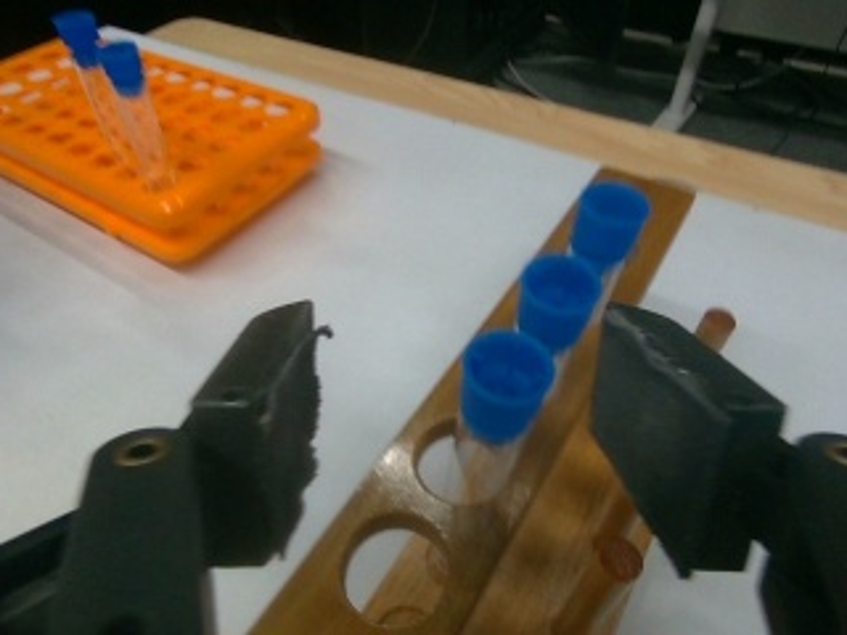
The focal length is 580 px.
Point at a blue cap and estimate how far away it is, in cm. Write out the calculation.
Position in the image: (506, 361)
Edges: (506, 332), (506, 440)
Span in the image = 440 − 332 = 108 px
Actual span ≈ 2.0 cm
Depth = focal length × actual span / span in the image = 580 × 2.0 / 108 = 10.7 cm
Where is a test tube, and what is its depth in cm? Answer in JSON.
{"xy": [120, 59], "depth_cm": 23.6}
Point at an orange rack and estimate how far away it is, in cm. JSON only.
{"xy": [236, 125], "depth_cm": 32.7}
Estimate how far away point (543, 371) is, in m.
0.102
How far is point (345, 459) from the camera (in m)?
0.232
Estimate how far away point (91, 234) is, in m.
0.341
